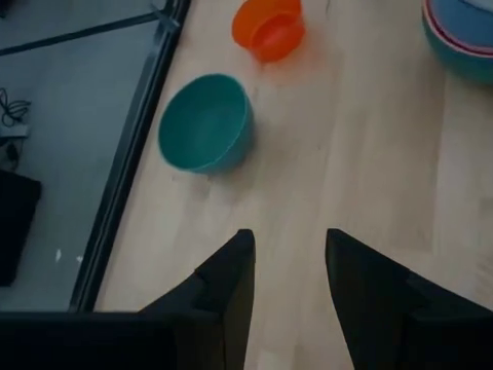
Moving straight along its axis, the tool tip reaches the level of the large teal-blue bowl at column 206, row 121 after 435 mm.
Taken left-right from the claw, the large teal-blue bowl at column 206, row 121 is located 101 mm left.
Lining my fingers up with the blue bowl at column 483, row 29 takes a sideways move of 187 mm right.
